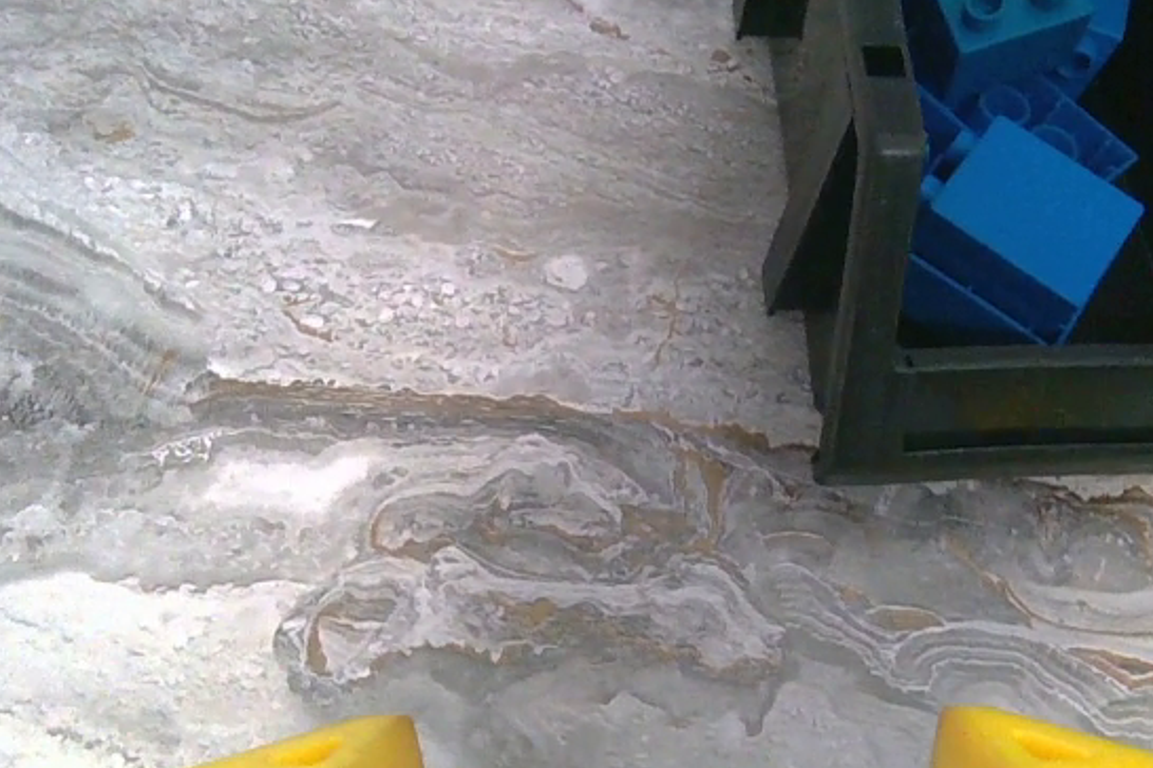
Tell me how wide the blue brick near (x=1023, y=224) is.
A) 3.8 centimeters
B) 1.9 centimeters
C) 1.4 centimeters
D) 2.7 centimeters
A)

